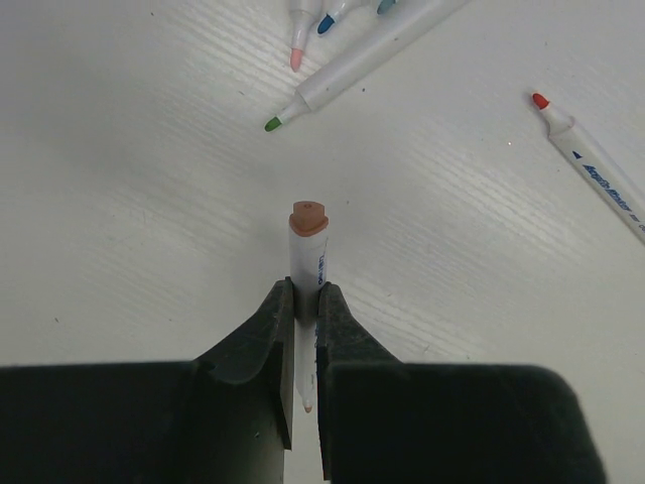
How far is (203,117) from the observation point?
0.169 m

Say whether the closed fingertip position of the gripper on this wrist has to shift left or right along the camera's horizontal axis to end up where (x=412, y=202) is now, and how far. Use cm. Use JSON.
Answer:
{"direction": "right", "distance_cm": 4.7}

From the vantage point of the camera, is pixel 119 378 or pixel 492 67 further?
pixel 492 67

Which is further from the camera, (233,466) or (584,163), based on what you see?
(584,163)

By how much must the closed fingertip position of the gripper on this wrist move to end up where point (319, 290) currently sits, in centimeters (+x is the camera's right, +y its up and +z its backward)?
(0.4, 0.1, 0.9)

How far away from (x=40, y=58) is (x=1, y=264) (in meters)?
0.096

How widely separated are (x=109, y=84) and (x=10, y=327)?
0.131 metres

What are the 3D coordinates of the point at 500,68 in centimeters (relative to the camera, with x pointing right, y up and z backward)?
(7.5, 7.7, -16.8)

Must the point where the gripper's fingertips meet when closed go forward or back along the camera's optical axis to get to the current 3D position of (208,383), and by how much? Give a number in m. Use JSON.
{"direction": "back", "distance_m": 0.108}

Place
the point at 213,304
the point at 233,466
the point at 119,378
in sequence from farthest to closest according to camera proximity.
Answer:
the point at 213,304 → the point at 233,466 → the point at 119,378

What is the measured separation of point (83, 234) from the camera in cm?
18.2

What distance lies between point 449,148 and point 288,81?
0.253ft

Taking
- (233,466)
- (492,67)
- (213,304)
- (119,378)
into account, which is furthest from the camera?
(213,304)

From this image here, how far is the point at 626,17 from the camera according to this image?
164 mm

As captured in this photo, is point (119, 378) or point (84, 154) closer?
point (119, 378)

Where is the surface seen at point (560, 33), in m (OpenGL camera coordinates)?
(0.099, 0.090, -0.164)

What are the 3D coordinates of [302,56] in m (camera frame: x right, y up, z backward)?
(-0.009, 0.080, -0.164)

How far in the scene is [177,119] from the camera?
0.554ft

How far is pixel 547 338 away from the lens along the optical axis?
0.209m

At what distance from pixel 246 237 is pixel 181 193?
0.115 ft

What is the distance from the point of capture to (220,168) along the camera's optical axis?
176 mm

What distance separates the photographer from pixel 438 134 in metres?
0.175

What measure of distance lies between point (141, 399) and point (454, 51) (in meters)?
0.177

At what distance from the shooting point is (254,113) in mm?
169

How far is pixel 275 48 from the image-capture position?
0.532 feet

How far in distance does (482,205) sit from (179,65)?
14.7cm

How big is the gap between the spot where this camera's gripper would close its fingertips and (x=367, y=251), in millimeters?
51
